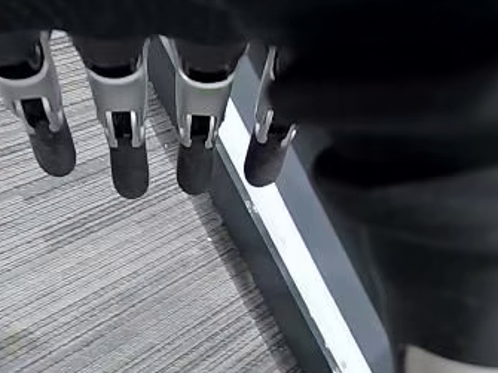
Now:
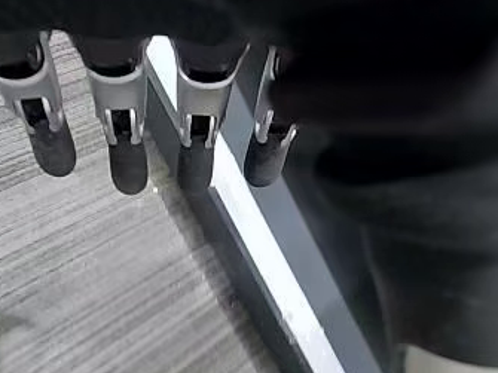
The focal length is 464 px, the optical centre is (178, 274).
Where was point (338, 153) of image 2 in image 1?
on the gripper
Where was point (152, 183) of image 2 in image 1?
[205, 231]
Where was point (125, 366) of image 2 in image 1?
out of view
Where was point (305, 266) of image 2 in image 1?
[358, 318]
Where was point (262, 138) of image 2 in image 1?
on the gripper
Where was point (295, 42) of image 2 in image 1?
on the gripper
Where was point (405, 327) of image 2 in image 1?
on the gripper
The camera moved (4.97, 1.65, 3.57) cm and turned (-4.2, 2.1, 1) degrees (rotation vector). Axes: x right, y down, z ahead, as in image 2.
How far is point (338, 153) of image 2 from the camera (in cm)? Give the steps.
In image 1: it moves with the camera, so can't triangulate
Depth by eye ~ 6.5 cm
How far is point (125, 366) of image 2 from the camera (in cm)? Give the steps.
In image 1: out of view, so can't triangulate
Depth by eye ~ 57.3 cm
